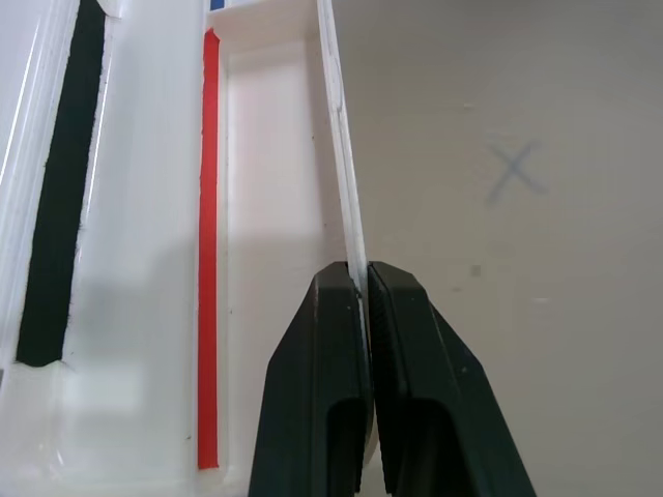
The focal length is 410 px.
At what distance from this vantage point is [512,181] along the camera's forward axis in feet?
0.506

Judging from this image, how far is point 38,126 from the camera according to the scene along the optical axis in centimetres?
11.7

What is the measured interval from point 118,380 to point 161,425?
1.8cm

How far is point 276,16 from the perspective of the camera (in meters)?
0.151

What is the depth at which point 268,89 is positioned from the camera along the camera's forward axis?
0.503 feet

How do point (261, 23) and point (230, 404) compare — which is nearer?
point (230, 404)

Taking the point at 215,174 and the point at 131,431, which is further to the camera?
the point at 215,174

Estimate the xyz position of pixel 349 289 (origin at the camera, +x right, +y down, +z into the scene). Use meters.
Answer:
(0.003, 0.007, 0.078)

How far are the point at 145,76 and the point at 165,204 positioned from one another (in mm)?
51

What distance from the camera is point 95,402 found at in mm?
112

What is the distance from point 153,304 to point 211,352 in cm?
2.3

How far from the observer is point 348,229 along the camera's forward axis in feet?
0.316

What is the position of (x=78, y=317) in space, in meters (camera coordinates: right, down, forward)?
(-0.074, 0.020, 0.118)

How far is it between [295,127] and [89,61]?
0.073 meters

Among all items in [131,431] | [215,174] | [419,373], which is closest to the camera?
[419,373]

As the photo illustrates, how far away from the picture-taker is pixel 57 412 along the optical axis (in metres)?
0.112

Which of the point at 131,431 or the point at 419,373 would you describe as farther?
the point at 131,431

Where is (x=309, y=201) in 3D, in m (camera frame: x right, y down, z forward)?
(-0.007, -0.016, 0.134)

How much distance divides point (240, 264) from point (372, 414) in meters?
0.074

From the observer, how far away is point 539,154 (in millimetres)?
156

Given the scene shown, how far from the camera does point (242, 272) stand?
5.01 inches

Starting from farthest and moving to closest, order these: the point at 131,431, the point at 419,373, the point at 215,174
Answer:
the point at 215,174 → the point at 131,431 → the point at 419,373
